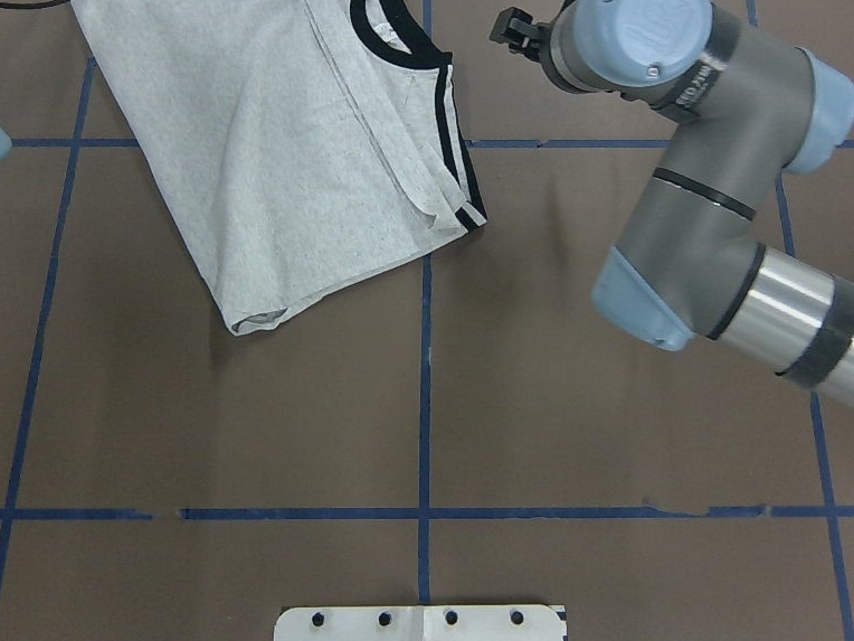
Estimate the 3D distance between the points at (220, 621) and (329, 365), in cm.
25.3
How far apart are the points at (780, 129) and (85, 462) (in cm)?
69.1
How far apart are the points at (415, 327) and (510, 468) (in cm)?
17.1
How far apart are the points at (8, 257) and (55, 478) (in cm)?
24.6
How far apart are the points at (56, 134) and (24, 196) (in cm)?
8.0
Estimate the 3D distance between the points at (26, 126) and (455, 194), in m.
0.501
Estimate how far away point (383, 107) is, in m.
0.892
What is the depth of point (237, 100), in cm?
89.8
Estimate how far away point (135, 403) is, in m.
0.790
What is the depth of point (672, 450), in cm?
78.5
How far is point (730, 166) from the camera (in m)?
0.514
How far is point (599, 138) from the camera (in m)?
0.902
